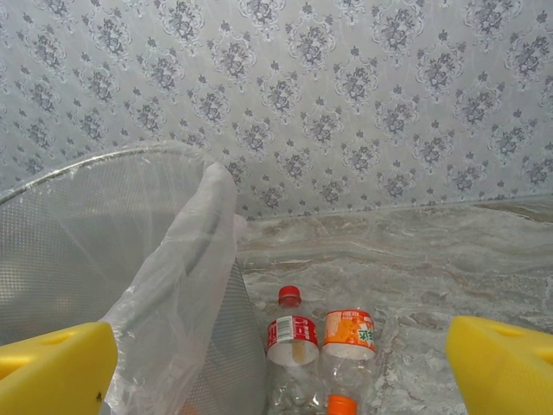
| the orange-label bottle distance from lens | 39.1 centimeters. |
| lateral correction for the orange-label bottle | Right. |
